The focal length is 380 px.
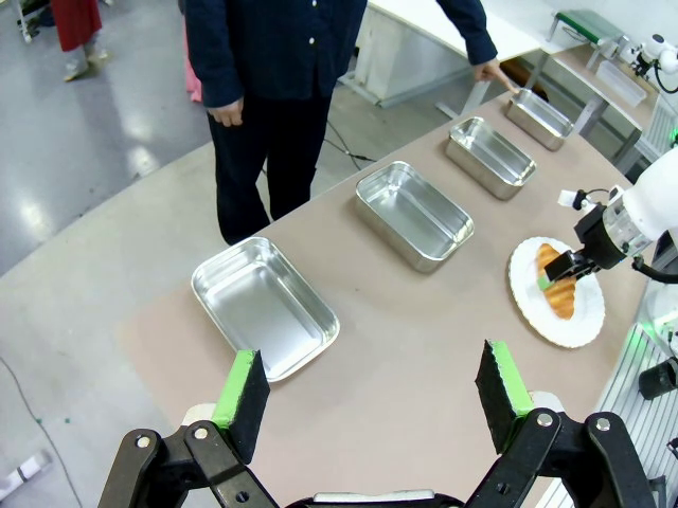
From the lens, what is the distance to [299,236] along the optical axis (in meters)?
0.592

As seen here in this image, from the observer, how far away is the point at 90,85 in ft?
6.824

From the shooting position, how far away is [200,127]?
6.481ft

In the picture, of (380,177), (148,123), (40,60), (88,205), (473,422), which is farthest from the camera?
(40,60)

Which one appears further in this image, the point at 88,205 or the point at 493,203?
the point at 88,205

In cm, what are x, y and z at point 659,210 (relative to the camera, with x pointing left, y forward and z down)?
(-42.9, 38.3, -6.6)

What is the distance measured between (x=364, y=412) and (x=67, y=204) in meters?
1.848

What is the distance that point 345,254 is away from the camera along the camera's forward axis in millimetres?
591

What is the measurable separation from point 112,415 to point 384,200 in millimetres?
1212

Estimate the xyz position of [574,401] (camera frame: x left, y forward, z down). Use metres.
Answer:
(-0.387, 0.518, 0.233)

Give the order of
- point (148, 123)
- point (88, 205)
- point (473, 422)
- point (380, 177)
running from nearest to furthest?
1. point (473, 422)
2. point (380, 177)
3. point (88, 205)
4. point (148, 123)

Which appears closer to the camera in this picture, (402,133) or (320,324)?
(320,324)

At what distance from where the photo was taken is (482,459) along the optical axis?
17.95 inches

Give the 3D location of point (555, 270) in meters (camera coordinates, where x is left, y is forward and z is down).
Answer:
(-0.345, 0.545, 0.017)

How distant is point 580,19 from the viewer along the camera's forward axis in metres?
1.278

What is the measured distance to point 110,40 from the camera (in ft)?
7.930

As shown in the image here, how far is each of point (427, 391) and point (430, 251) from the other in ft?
0.751

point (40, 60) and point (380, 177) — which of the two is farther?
point (40, 60)

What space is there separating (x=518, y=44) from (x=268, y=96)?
3.576 ft

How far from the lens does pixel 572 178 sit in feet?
2.673

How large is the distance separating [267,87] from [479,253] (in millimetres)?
557

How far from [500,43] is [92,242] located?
1904 mm

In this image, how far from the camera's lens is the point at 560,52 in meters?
1.340
